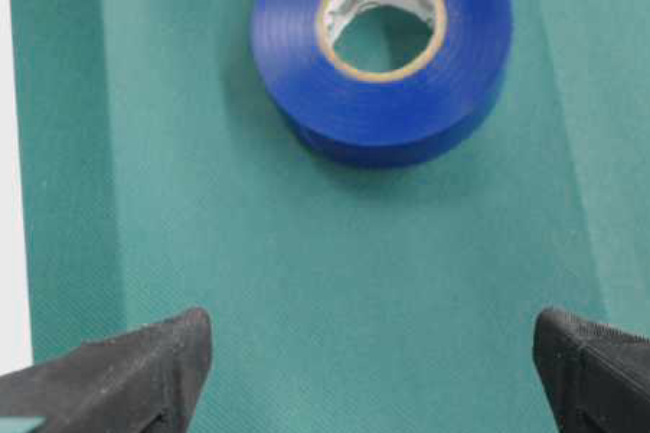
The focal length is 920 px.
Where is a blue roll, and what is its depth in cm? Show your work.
Location: (404, 116)
Opposite edges: (255, 60), (506, 60)
Size in the image = 506 - 255 = 251 px
True size ≈ 6.9 cm
Depth = focal length · true size / size in the image = 920 · 6.9 / 251 = 25.3 cm
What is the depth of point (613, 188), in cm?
25.6
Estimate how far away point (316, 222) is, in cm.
26.1
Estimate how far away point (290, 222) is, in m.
0.262
